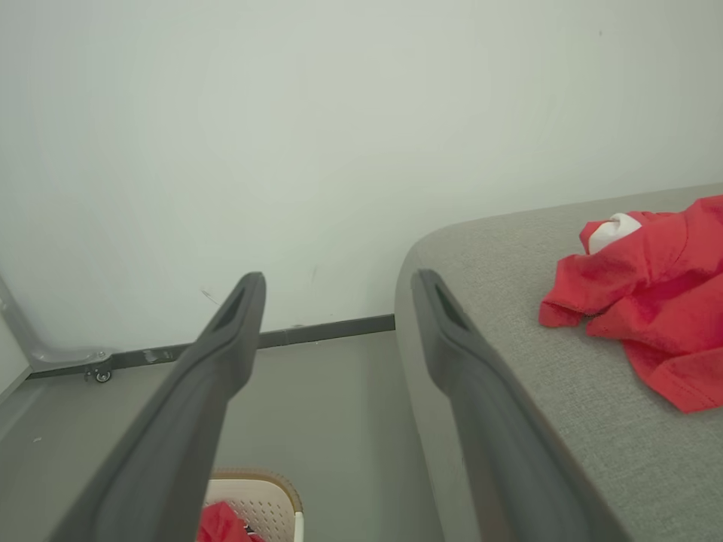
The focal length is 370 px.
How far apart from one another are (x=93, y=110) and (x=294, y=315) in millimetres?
594

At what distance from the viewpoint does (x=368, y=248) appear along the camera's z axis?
0.845 m

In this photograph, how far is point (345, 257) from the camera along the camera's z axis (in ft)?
2.792

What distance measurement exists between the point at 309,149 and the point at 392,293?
1.220 ft

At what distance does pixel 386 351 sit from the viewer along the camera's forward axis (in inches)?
34.85

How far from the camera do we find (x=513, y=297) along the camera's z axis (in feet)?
1.248

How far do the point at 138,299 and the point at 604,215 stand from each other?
3.024 feet

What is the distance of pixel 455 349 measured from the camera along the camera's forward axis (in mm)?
81

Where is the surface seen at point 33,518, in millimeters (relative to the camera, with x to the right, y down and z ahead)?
(-583, 441, 552)

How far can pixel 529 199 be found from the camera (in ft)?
2.692

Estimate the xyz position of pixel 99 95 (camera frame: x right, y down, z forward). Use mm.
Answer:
(-498, -337, 675)

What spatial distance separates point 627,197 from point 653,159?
32.1 centimetres

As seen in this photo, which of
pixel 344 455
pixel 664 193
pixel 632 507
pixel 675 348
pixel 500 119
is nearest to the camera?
pixel 632 507

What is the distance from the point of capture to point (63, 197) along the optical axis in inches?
29.17

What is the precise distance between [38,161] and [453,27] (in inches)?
33.22

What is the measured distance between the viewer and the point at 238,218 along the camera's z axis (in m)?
0.793

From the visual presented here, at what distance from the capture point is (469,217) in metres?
0.828

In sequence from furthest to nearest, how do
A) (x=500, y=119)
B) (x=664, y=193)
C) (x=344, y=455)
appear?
1. (x=500, y=119)
2. (x=344, y=455)
3. (x=664, y=193)

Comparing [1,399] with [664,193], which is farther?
[1,399]

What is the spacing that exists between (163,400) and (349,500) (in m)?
0.611

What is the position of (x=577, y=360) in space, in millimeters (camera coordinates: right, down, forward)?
(164, 69, 295)

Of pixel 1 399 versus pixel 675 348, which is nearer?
pixel 675 348
